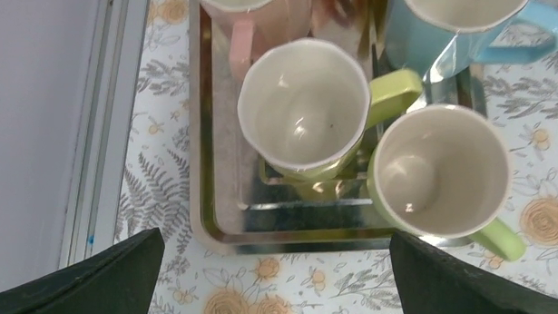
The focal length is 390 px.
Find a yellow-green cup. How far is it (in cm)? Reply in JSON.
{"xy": [311, 103], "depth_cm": 33.4}
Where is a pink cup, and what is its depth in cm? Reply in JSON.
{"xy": [266, 5], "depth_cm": 25.5}
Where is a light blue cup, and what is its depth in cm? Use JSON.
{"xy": [453, 5], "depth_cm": 26.3}
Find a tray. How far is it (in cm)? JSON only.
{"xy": [260, 212], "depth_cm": 35.1}
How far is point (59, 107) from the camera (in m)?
0.417
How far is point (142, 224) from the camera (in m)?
0.369
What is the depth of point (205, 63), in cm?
37.3
